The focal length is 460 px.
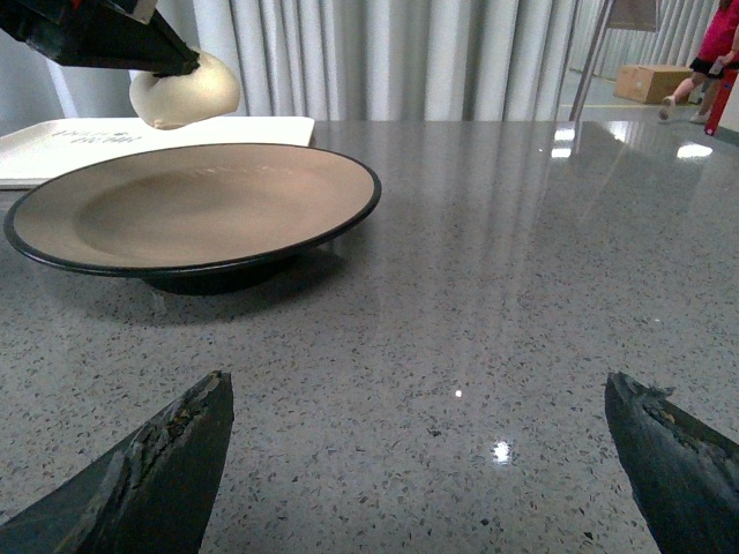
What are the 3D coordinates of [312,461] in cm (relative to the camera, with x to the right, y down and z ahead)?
(-2.2, 6.8, 17.4)

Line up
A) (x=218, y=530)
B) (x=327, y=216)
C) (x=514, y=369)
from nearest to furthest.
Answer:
(x=218, y=530), (x=514, y=369), (x=327, y=216)

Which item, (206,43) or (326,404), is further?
(206,43)

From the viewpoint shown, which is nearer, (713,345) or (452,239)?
(713,345)

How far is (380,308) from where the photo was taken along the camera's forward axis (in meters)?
0.265

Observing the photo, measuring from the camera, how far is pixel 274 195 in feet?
1.178

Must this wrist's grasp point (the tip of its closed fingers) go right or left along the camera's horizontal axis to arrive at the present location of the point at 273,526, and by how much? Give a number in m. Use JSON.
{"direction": "left", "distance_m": 0.040}

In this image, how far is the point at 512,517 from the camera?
0.505ft

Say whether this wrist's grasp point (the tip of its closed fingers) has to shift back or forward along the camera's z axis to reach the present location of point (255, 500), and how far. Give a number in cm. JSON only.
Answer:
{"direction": "forward", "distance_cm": 5.9}

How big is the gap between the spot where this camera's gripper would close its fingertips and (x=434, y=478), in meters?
0.085

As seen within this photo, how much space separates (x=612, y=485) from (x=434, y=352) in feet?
0.309

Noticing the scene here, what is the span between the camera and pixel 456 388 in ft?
0.682

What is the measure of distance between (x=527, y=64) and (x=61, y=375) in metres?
0.703

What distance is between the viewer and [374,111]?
72.2 cm

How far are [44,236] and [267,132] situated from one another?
0.406m

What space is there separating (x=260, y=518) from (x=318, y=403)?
0.181ft

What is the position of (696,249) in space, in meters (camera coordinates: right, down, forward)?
(0.238, -0.024, 0.332)

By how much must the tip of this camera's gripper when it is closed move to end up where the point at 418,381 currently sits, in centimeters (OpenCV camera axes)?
(1.4, 2.3, 11.1)

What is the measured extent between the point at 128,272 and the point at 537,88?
26.72 inches

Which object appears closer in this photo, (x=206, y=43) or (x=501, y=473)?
(x=501, y=473)

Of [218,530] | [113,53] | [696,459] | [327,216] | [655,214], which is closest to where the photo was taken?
[696,459]

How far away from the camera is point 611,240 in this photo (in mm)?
346

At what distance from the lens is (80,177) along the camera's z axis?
0.324 meters

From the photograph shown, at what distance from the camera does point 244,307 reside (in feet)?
0.873

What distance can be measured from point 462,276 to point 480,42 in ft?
1.728

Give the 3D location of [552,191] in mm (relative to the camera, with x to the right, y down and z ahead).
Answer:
(177, -89, 445)

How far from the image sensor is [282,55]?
662 millimetres
